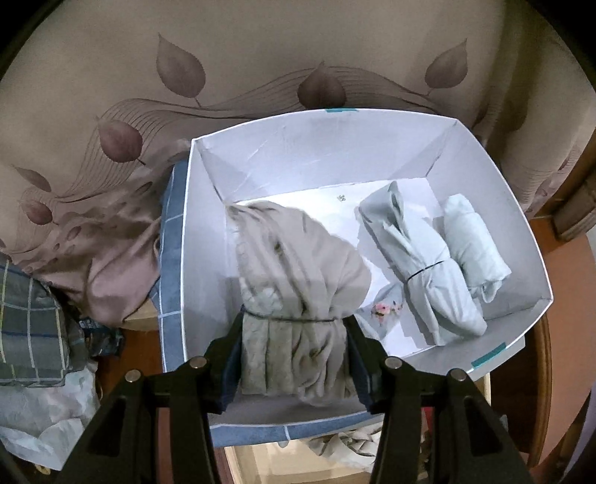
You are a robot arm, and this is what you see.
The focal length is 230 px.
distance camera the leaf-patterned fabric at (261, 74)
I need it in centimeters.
18.7
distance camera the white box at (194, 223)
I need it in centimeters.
15.9
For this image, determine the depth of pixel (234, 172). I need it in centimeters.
23.5
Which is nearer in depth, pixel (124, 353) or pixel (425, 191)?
pixel (425, 191)
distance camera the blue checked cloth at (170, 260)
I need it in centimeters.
25.9
